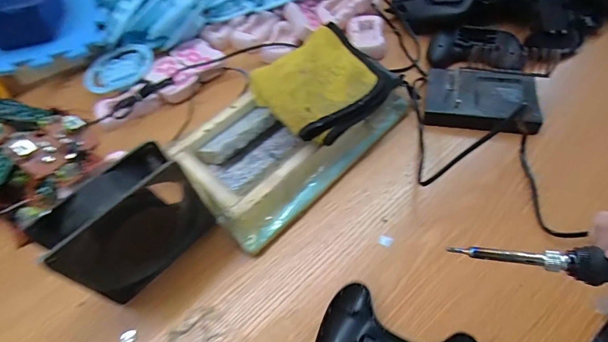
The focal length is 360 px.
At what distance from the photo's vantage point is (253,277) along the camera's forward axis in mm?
347

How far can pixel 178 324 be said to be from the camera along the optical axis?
1.081 feet

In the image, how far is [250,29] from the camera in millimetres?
593

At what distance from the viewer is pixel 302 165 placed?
37.6 centimetres

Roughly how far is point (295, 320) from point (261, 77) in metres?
0.26

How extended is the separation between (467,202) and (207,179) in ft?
0.91

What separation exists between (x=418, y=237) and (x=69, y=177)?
15.08 inches

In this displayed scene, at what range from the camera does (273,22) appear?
23.05 inches

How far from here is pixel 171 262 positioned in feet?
1.21

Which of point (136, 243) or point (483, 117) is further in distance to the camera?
point (483, 117)

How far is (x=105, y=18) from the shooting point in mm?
567

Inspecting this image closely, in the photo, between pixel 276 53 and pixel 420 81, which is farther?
pixel 276 53

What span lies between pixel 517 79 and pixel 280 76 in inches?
11.53

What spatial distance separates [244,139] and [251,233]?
0.11 m

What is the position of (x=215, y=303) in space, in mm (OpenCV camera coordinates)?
(-84, 126, 338)

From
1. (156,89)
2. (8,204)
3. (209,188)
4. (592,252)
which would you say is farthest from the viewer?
(156,89)

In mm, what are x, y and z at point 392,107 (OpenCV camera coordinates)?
(109, -78, 439)

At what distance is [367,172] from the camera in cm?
41.4

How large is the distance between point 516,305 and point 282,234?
22.3 centimetres

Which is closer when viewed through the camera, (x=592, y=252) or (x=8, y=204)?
(x=592, y=252)

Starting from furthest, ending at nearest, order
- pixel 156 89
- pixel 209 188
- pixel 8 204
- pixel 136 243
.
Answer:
1. pixel 156 89
2. pixel 8 204
3. pixel 209 188
4. pixel 136 243

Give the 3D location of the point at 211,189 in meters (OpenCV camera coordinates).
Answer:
(-0.095, 0.020, 0.368)

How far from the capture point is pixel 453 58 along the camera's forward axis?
496 millimetres
